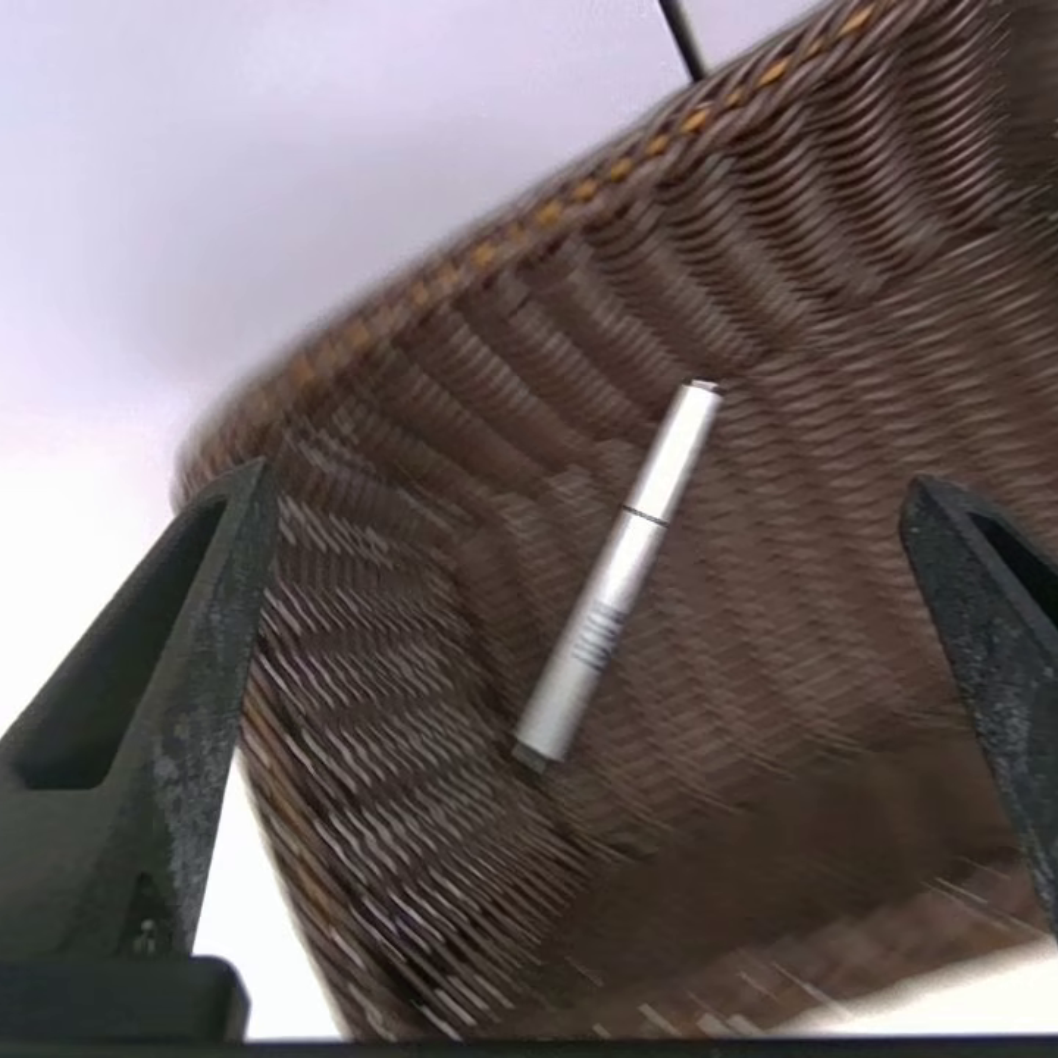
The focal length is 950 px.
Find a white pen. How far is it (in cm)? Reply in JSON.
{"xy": [572, 670], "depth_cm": 31.4}
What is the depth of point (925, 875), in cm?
19.5
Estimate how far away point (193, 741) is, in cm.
9.4
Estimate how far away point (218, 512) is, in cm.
11.5
